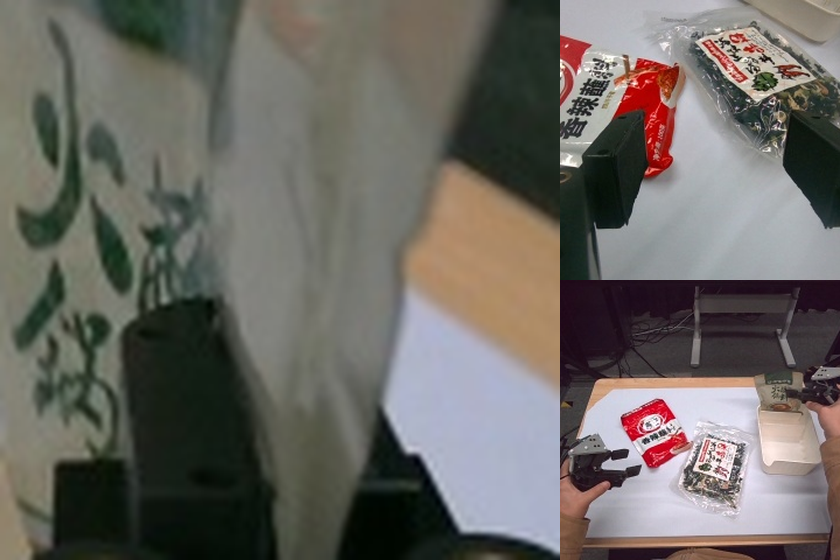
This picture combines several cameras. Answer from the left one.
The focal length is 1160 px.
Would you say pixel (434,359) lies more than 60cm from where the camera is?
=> No.
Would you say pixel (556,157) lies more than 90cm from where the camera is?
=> Yes.
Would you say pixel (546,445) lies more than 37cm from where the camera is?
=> No.
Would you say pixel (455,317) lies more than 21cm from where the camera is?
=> Yes.
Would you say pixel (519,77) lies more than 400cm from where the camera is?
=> No.
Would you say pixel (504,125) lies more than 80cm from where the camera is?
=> Yes.
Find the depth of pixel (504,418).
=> ~29.4cm.
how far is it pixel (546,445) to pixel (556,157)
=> ~127.7cm.
